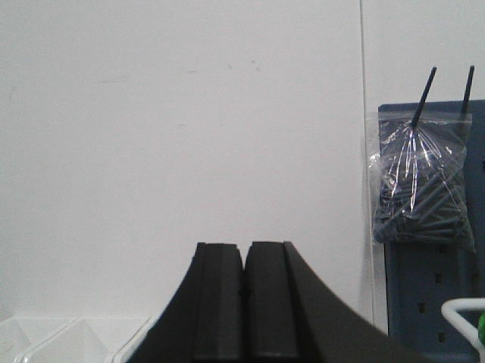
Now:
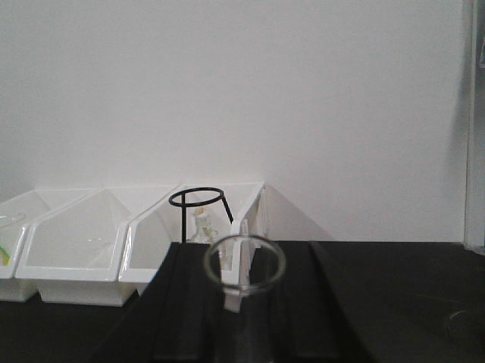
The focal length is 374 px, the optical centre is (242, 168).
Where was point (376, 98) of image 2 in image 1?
[307, 254]
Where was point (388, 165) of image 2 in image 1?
hidden
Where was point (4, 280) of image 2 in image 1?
out of view
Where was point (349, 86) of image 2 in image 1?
hidden
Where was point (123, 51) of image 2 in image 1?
[118, 204]
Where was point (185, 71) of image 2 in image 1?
[166, 223]
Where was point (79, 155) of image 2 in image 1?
[64, 285]
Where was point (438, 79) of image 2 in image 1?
[348, 244]
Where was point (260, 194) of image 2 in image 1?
hidden
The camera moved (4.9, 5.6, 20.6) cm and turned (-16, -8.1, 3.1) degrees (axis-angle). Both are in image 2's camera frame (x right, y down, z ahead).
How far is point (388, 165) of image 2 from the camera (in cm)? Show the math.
Match in image 1: hidden, so can't triangulate
Depth by eye ≈ 59.2 cm
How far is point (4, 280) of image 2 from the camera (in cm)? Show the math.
Match in image 1: out of view, so can't triangulate
Depth by eye ≈ 53.4 cm
